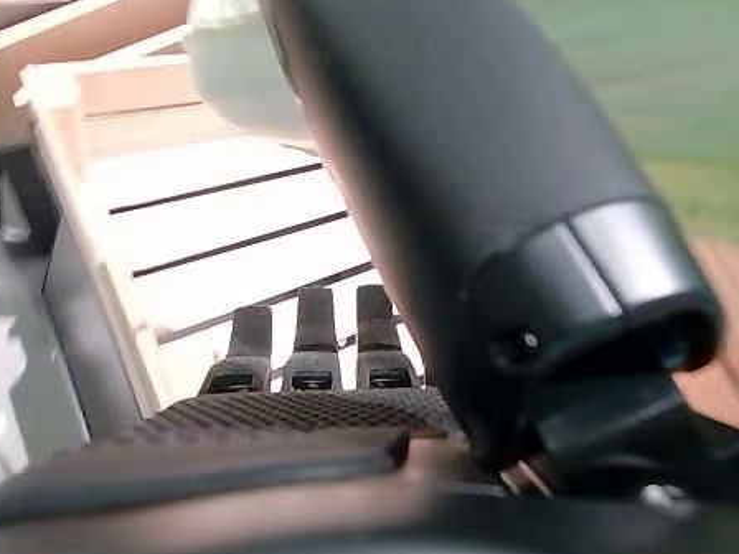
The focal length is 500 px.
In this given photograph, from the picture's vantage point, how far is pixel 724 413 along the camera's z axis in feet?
1.323

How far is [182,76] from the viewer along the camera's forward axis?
44.7 centimetres

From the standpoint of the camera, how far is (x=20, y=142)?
531 mm

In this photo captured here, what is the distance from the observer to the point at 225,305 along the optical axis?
498mm

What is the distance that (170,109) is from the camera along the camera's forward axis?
0.479 meters

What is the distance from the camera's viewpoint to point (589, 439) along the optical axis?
0.059 m

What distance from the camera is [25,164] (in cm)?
56.5
